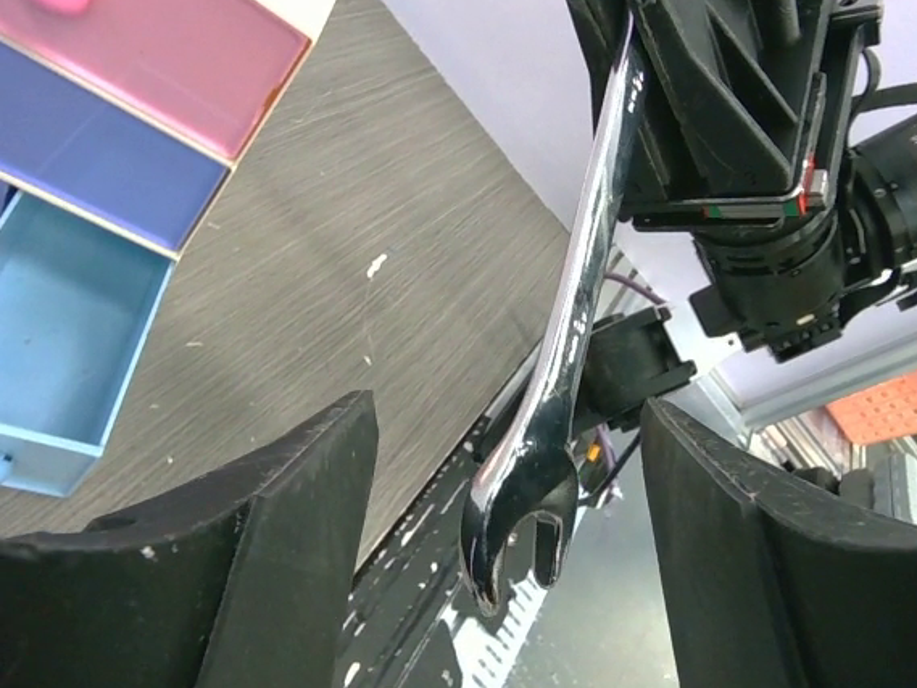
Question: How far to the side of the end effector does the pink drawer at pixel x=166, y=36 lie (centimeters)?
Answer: 12.8 centimeters left

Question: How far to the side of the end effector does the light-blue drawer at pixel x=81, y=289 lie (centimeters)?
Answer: 25.2 centimeters left

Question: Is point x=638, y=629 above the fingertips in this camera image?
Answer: no

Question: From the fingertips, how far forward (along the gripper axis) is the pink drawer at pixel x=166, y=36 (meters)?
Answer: 0.150 meters

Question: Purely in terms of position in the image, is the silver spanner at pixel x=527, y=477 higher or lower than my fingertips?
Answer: lower

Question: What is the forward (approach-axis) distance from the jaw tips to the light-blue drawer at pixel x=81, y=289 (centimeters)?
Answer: 17.0 centimeters

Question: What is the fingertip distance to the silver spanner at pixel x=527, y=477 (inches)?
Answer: 1.0 inches

